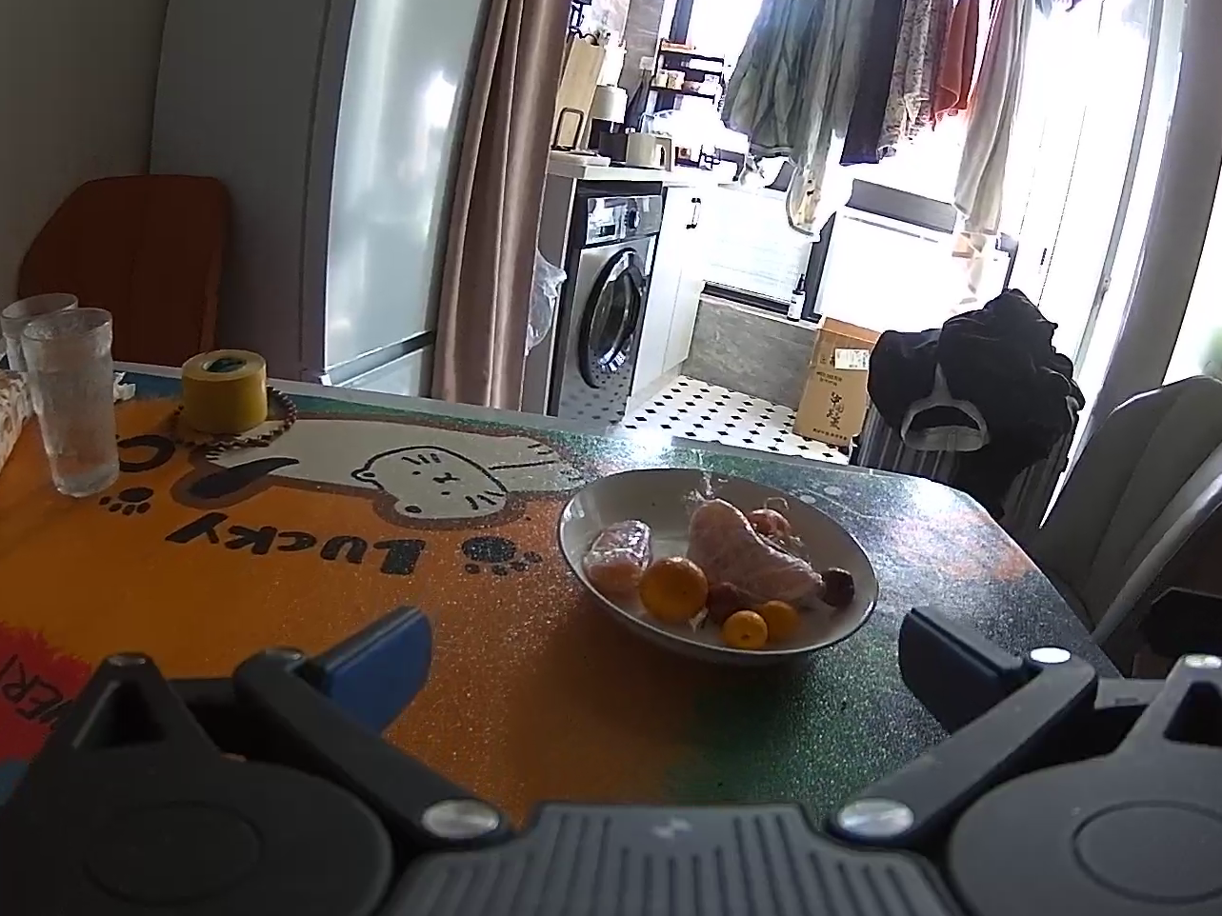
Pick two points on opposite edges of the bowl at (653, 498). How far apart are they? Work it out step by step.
Real size ~ 20.0 cm
Edges: (558, 536), (877, 600)
Size in the image = sqrt((877 - 558)**2 + (600 - 536)**2) = 325 px
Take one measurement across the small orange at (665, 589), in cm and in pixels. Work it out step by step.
Real size ~ 4.0 cm
Edges: (639, 589), (708, 589)
Size in the image = 708 - 639 = 69 px
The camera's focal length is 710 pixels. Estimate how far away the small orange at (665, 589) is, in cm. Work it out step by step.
Depth = focal length * real size / size in the image = 710 * 4.0 / 69 = 41.2 cm
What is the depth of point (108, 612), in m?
0.31
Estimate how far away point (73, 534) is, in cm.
35.2
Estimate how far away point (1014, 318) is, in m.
1.28
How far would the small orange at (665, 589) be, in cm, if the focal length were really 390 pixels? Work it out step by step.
Depth = focal length * real size / size in the image = 390 * 4.0 / 69 = 22.6 cm
